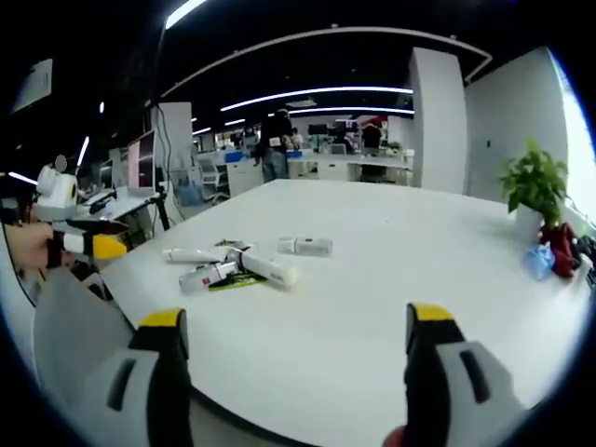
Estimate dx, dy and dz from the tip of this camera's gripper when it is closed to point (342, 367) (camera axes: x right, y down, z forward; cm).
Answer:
(4.4, 12.0, 5.6)

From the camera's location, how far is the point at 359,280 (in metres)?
0.336

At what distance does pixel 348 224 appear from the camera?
564 millimetres

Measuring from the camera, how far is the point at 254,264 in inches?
14.17

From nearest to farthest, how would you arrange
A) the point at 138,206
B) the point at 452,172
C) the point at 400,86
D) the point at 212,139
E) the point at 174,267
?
the point at 174,267
the point at 138,206
the point at 452,172
the point at 400,86
the point at 212,139

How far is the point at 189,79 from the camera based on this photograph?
2.569 metres

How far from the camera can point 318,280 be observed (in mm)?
348

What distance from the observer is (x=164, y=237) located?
548 millimetres

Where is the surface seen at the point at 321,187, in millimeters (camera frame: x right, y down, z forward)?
(135, -185, 1025)

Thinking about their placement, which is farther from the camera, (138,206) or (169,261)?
(138,206)

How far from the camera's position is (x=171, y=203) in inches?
74.31

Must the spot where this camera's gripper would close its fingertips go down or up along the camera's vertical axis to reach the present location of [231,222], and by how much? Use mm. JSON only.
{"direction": "up", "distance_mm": 56}

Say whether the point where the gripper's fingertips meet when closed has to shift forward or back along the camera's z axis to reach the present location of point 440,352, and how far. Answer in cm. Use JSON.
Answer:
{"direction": "back", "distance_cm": 8.0}

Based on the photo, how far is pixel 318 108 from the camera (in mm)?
5503

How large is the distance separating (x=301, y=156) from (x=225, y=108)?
136.57 inches

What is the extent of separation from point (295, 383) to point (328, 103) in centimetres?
653.8

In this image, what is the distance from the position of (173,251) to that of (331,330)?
39.7cm

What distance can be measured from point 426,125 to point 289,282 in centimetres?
264.8

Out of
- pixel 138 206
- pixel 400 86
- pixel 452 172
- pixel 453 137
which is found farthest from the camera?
pixel 400 86

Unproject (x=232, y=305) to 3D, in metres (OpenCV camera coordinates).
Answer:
(-0.107, 0.140, 0.293)

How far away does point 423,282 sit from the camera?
0.988ft

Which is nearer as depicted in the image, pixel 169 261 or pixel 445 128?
pixel 169 261

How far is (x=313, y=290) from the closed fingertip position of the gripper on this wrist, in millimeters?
207

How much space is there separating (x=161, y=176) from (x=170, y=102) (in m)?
1.809

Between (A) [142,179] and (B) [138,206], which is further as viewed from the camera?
(A) [142,179]

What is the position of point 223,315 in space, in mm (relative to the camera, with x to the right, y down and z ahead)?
(-116, 149, 273)

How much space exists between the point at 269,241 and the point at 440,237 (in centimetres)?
48.3
